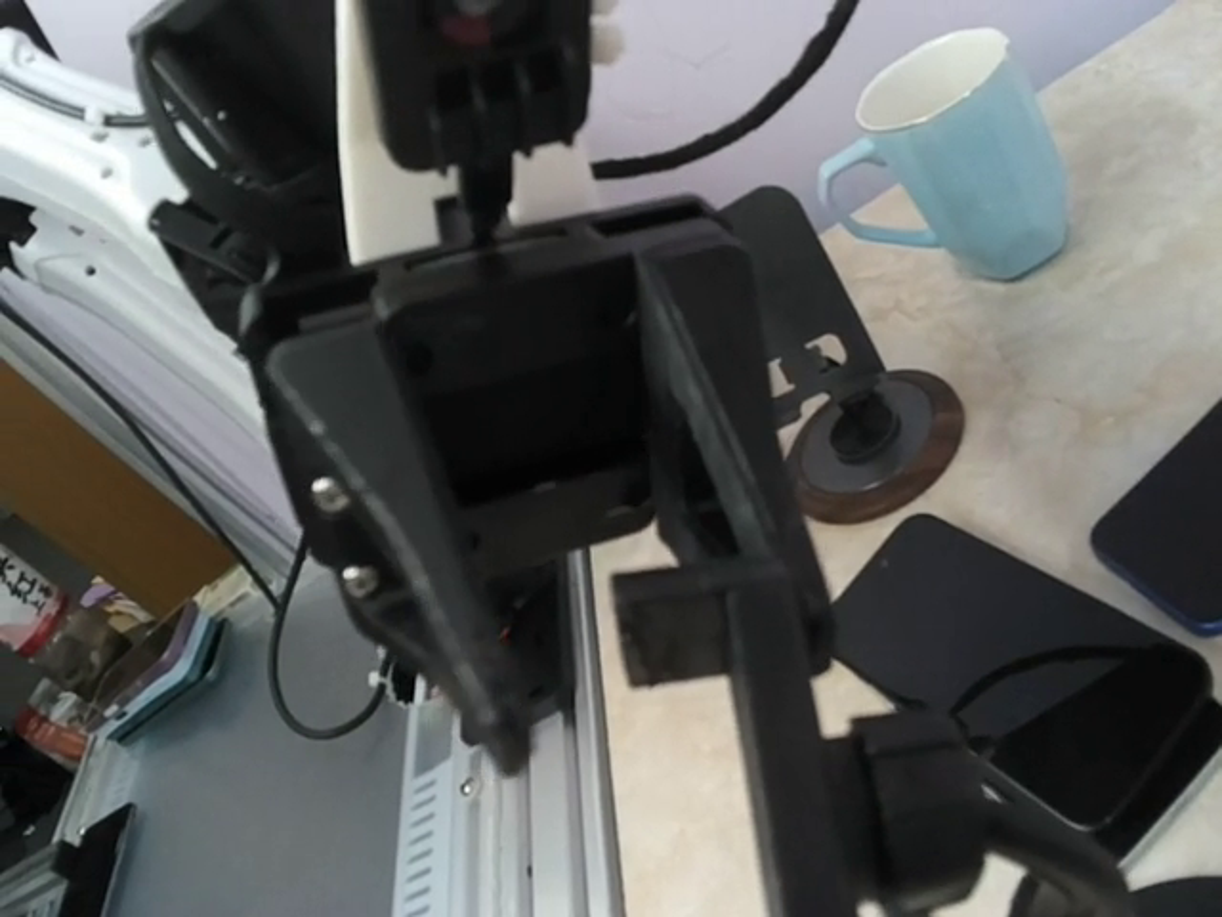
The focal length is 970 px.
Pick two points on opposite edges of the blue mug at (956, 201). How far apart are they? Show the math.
Physical size ≈ 12.4 cm
Edges: (886, 66), (997, 280)
Size in pixels = sqrt((997 - 886)^2 + (280 - 66)^2) = 241 px
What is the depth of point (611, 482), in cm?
20.4
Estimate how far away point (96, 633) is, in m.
0.88
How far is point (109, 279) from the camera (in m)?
0.43
